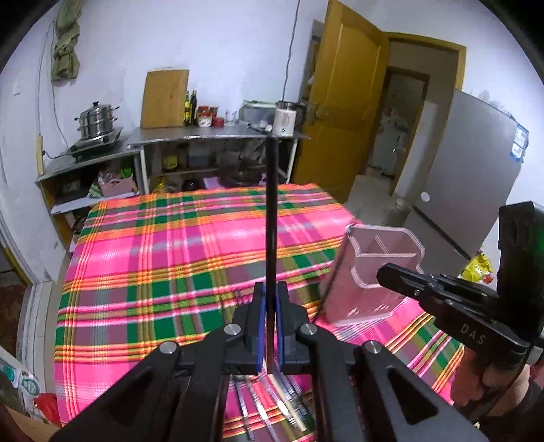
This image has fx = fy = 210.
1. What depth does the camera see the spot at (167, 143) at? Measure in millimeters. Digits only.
1246
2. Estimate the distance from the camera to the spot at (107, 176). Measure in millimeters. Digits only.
916
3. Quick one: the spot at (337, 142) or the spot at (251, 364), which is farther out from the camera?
spot at (337, 142)
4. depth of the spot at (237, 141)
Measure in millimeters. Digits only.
1506
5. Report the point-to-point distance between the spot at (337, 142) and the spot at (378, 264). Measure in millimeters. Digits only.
1631
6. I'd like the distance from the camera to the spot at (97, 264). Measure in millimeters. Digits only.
317
